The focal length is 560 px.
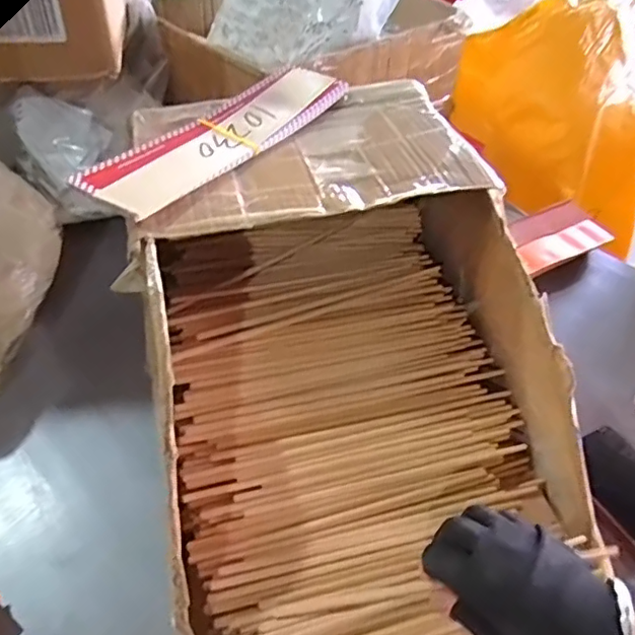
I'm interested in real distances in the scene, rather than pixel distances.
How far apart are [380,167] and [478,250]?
0.117m

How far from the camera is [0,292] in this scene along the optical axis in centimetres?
57.0

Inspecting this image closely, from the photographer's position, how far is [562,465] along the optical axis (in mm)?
463

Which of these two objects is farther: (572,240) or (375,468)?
(572,240)

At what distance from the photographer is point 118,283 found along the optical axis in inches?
15.43

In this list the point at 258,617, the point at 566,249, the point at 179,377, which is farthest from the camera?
the point at 566,249

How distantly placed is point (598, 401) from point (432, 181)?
0.969 ft

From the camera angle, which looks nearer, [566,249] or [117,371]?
[117,371]

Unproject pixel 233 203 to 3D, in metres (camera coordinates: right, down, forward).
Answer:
(-0.064, -0.087, 0.429)

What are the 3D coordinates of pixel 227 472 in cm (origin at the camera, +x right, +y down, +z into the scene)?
(-6.8, 11.6, 42.4)

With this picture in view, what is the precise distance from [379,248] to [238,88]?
26.0cm

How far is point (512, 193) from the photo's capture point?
1.013 m

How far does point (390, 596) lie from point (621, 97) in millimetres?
922

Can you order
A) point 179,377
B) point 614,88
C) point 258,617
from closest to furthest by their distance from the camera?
point 258,617 < point 179,377 < point 614,88

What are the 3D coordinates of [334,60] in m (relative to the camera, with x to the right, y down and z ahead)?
(0.020, -0.303, 0.663)

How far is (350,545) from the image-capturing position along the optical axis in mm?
414

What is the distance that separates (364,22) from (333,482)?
58.1 cm

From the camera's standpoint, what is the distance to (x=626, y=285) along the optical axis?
0.713 metres

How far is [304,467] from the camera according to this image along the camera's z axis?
437mm

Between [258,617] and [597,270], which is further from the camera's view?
[597,270]

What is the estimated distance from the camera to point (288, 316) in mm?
480

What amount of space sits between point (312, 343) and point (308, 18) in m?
0.485

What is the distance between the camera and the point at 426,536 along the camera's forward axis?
42.7 centimetres
